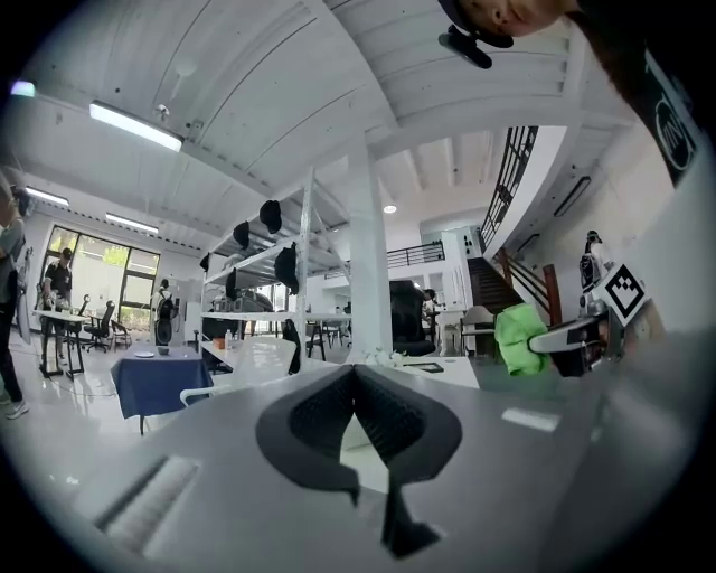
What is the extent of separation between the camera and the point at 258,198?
7.342 feet

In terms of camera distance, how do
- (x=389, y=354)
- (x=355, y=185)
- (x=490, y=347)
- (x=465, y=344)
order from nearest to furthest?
(x=389, y=354), (x=355, y=185), (x=490, y=347), (x=465, y=344)

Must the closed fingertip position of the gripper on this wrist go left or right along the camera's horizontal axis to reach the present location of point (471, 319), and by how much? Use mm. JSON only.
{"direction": "right", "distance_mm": 1816}

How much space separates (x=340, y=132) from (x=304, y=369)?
224.6 centimetres

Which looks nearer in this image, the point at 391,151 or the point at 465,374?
the point at 465,374

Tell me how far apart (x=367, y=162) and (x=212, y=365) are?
3556 millimetres

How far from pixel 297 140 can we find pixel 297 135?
6.3 centimetres

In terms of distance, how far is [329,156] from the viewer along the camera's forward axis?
1722mm

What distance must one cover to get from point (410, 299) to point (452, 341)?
63.81 inches

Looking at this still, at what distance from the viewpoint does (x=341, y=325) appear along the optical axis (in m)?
4.09

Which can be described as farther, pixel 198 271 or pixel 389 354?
pixel 198 271

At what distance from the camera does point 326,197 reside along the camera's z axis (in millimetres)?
1179

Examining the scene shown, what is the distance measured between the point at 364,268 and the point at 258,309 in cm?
109.4

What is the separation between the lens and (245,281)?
70.90 inches

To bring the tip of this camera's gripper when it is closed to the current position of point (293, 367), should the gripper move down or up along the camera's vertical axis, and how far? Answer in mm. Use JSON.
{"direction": "down", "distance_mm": 362}

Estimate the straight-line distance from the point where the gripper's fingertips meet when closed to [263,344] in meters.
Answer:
0.94

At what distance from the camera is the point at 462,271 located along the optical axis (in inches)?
104.14

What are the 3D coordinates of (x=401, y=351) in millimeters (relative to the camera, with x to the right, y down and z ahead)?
(441, 633, 1468)

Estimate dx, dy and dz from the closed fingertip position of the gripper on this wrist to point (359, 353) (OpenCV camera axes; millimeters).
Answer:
(34, 416, 980)

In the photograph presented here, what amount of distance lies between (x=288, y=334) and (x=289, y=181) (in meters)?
2.26

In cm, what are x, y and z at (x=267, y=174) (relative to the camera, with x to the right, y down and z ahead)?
(-120.8, -155.7, 199.3)

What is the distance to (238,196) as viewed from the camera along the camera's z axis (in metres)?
2.30

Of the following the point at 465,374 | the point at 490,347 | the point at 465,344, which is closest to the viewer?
the point at 465,374

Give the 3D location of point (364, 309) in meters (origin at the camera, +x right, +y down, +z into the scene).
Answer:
(0.073, 0.174, 1.133)

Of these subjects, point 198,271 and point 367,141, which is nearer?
point 367,141

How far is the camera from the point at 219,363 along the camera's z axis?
2.24 metres

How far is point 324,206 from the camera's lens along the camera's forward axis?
1272mm
